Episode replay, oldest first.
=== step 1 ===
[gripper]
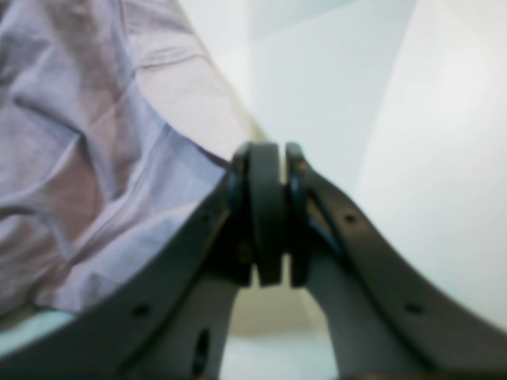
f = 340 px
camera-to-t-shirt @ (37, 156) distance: 220 mm
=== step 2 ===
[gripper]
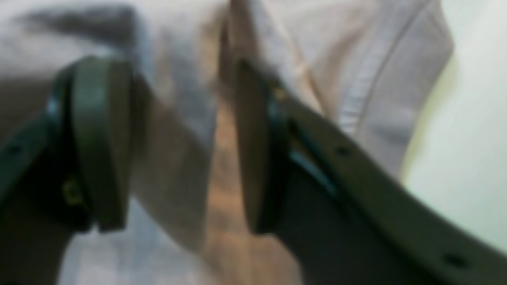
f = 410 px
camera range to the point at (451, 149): 184 mm
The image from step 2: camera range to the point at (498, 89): 188 mm
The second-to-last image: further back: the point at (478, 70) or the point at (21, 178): the point at (478, 70)
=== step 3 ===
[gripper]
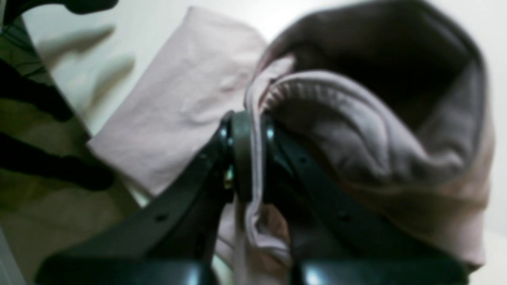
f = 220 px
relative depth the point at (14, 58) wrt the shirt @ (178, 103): 918 mm
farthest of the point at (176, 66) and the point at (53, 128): the point at (53, 128)
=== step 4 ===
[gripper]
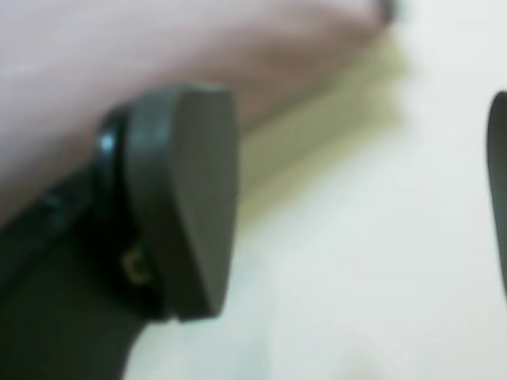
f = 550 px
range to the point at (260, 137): 208 mm
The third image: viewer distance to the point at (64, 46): 246 mm
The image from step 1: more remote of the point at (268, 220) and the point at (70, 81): the point at (70, 81)
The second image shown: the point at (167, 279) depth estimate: 156 mm
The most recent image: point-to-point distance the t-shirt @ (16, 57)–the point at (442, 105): 158 mm
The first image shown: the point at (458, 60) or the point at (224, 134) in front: the point at (224, 134)
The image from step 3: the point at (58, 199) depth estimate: 1034 mm
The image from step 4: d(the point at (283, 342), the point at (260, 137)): 75 mm
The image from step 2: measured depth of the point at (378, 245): 66 mm
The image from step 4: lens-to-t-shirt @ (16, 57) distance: 220 mm
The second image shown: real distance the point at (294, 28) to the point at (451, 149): 81 mm
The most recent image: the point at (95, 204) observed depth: 84 mm
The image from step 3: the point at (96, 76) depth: 236 mm
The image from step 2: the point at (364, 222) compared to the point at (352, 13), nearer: the point at (364, 222)
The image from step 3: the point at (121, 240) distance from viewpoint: 51 mm
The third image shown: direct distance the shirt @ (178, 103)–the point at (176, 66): 40 mm
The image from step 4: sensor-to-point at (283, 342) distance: 203 mm
